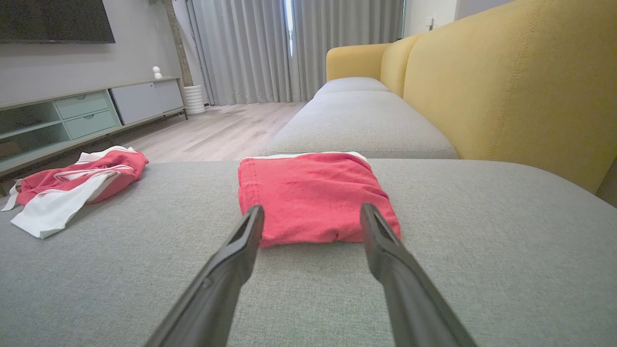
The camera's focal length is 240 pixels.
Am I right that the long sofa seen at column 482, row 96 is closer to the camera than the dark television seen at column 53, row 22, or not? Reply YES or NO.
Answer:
YES
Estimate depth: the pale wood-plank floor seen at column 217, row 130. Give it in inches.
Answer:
The pale wood-plank floor seen at column 217, row 130 sits 93 inches from the camera.
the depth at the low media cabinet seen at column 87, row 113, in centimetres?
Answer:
The distance from the camera to the low media cabinet seen at column 87, row 113 is 179 centimetres.
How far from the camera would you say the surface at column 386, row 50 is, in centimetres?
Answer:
From where the picture was taken, the surface at column 386, row 50 is about 223 centimetres away.
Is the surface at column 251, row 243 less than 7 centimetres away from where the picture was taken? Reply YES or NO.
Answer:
NO
